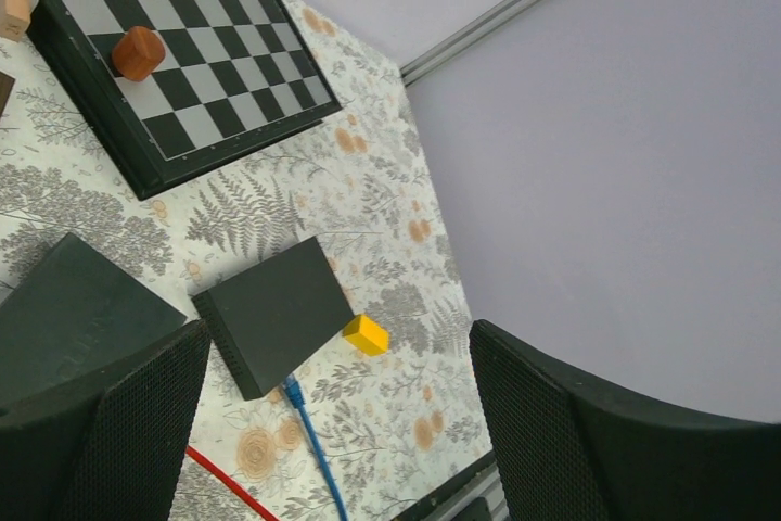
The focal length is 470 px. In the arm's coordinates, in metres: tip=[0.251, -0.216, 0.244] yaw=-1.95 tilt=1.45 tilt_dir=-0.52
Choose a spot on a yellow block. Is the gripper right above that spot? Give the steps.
Yellow block: pixel (367, 335)
Spot straight below the gripper: (59, 418)
Error right in the picture ≈ 0.274 m
Error up in the picture ≈ 0.128 m
Picture right, in the arm's axes = (cos(yaw), sin(yaw)) = (cos(-1.95), sin(-1.95)) = (-0.370, -0.929)
Picture up, in the arm's axes = (-sin(yaw), cos(yaw)) = (0.929, -0.370)
Move = error right × picture right + error up × picture up = 0.274 × (-0.370, -0.929) + 0.128 × (0.929, -0.370) = (0.018, -0.302) m
New position = tip + move = (0.251, -0.216) + (0.018, -0.302) = (0.269, -0.518) m
Length of the move = √(0.018² + (-0.302)²) = 0.303 m
Lined up (within 0.02 m)? 0.303 ≥ 0.02, so no
